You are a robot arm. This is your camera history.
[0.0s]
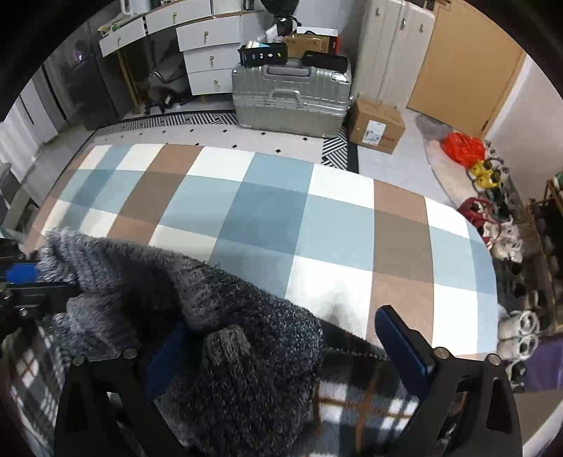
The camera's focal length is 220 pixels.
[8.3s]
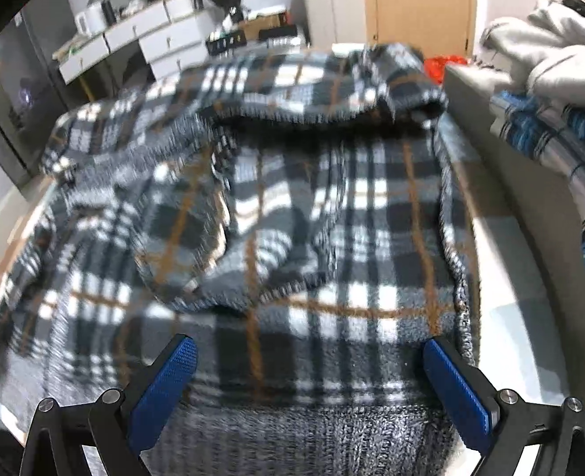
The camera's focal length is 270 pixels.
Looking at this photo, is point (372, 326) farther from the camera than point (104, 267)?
No.
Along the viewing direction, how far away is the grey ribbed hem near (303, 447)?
Approximately 8.7 centimeters.
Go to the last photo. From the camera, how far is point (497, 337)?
Approximately 10.4 centimeters.
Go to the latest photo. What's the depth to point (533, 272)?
Approximately 11.9 centimeters.
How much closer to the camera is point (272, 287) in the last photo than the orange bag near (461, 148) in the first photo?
69.1 centimeters.
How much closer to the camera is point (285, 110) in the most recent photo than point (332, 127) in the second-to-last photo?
57.4 centimeters.
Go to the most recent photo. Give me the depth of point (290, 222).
Approximately 13.7 centimeters.
